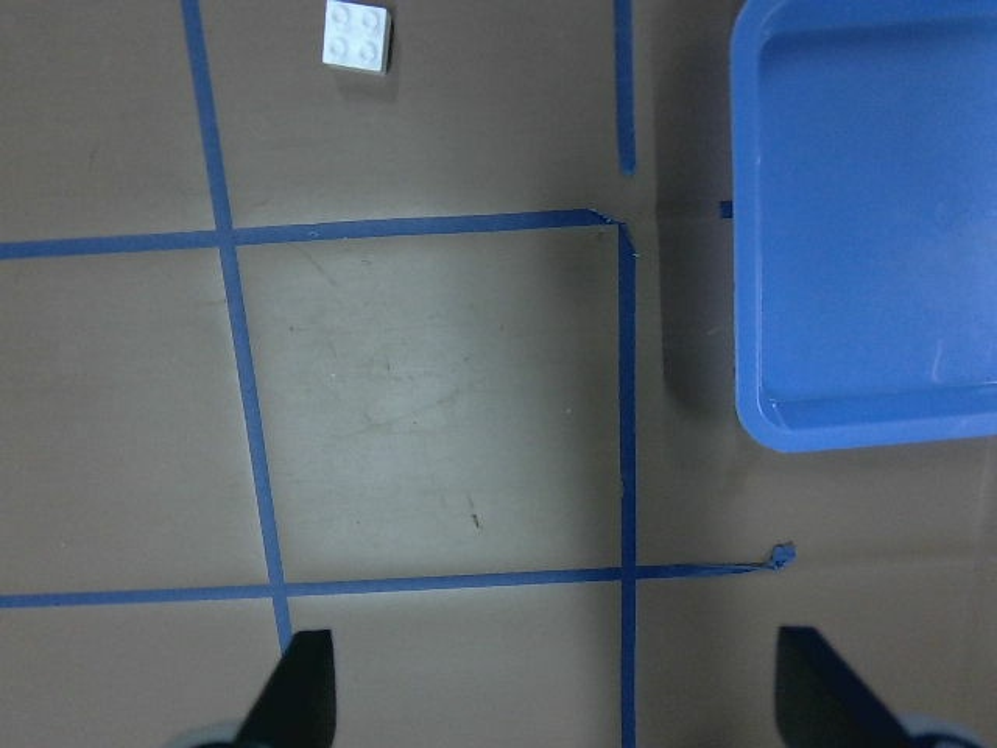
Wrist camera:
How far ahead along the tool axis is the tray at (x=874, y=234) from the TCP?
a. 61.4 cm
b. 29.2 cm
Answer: b
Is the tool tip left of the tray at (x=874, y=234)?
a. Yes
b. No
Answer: a
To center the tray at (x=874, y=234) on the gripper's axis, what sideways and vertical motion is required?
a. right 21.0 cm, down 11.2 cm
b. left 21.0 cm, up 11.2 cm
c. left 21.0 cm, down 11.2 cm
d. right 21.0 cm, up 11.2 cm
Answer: d
